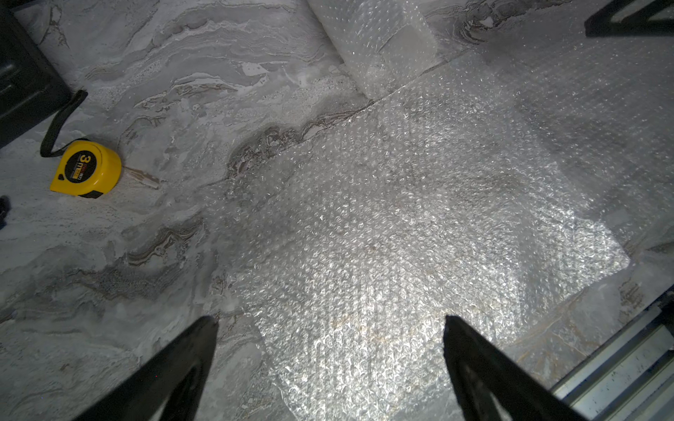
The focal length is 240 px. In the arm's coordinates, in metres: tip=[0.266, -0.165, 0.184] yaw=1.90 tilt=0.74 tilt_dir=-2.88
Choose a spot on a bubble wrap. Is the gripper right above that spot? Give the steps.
Bubble wrap: at (413, 220)
Where the gripper would land: (323, 294)
Offset right in the image ≈ 0.107 m
Offset up in the image ≈ 0.078 m
Image right, in the arm's axes = (cos(yaw), sin(yaw)) = (cos(1.90), sin(1.90)) = (-0.323, 0.946)
Image up, in the arm's axes = (-sin(yaw), cos(yaw)) = (-0.946, -0.323)
Move = offset right × image right + offset up × image up = 0.107 × (-0.323, 0.946) + 0.078 × (-0.946, -0.323) = (-0.108, 0.076) m
New position = tip + move = (0.266, -0.165) + (-0.108, 0.076) = (0.158, -0.089) m
Length of the move = √((-0.108)² + 0.076²) = 0.132 m
Lined up (within 0.02 m)? 0.132 ≥ 0.02, so no
